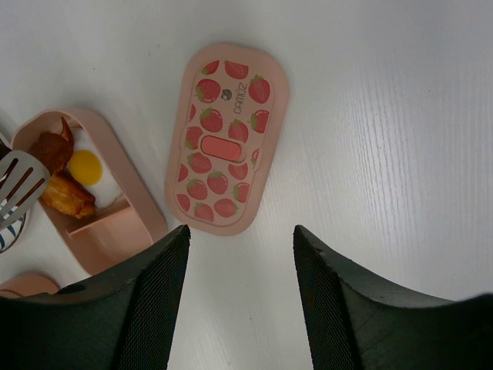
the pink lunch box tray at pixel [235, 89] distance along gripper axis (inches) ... 6.7
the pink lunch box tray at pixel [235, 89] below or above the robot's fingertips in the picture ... above
